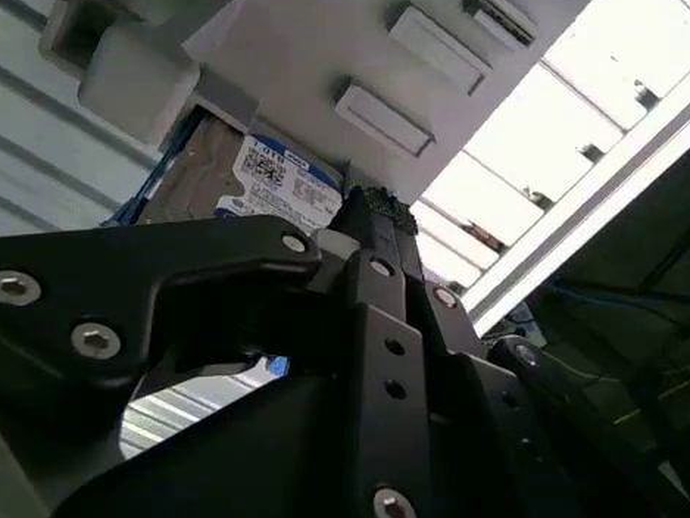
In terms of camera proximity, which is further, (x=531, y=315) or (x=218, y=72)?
(x=531, y=315)

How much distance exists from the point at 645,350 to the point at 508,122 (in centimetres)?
132.0

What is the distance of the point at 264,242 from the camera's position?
0.352 feet

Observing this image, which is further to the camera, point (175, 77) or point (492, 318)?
point (492, 318)

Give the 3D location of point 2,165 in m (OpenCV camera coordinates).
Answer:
(-0.205, -0.056, 0.344)

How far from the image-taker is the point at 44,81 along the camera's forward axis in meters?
0.32

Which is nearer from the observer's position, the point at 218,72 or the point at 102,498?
the point at 102,498

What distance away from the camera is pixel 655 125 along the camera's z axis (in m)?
0.33

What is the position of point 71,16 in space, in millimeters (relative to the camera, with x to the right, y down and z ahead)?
(-127, -112, 267)

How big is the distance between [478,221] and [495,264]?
0.04 meters

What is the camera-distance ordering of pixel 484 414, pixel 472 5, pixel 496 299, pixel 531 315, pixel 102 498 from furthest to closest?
pixel 531 315 → pixel 496 299 → pixel 472 5 → pixel 484 414 → pixel 102 498

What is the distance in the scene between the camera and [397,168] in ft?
1.10

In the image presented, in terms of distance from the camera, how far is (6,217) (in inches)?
14.30

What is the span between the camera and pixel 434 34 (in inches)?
11.36

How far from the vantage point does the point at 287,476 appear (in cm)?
7.1

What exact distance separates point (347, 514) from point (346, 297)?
0.164 feet

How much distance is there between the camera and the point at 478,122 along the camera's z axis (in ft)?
1.05

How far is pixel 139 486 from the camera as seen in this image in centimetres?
6.1

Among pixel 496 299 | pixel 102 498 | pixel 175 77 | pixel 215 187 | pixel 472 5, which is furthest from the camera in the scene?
pixel 496 299

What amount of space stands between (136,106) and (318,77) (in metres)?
0.15

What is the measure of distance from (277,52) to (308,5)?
2.8 centimetres

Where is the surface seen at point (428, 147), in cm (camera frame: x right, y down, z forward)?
(4.6, -6.0, 31.9)
